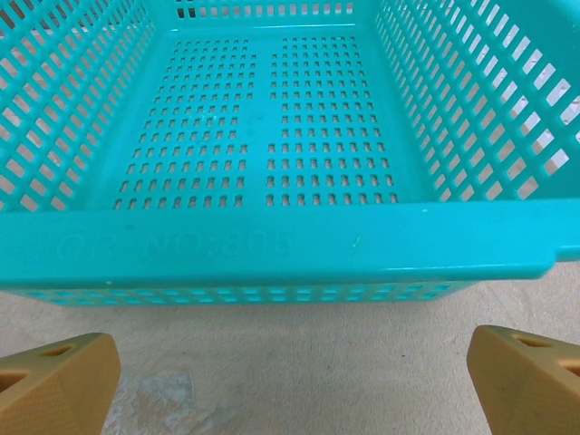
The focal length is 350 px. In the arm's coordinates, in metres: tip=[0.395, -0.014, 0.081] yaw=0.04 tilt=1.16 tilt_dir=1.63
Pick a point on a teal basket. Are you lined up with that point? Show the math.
Teal basket: at (204, 151)
Where the gripper would land if lowered vertically: (292, 401)
Gap right in the image ≈ -0.059 m
Gap up in the image ≈ 0.149 m
Image right, in the arm's axes = (cos(yaw), sin(yaw)) = (cos(0.04), sin(0.04)) = (0.999, 0.040)
Image up, in the arm's axes = (-sin(yaw), cos(yaw)) = (-0.040, 0.999)
Move = gap right × image right + gap up × image up = -0.059 × (0.999, 0.040) + 0.149 × (-0.040, 0.999) = (-0.065, 0.146) m
New position = tip + move = (0.395, -0.014) + (-0.065, 0.146) = (0.330, 0.132) m
Length of the move = √((-0.065)² + 0.146²) = 0.160 m
Lined up (within 0.02 m)? 0.160 ≥ 0.02, so no
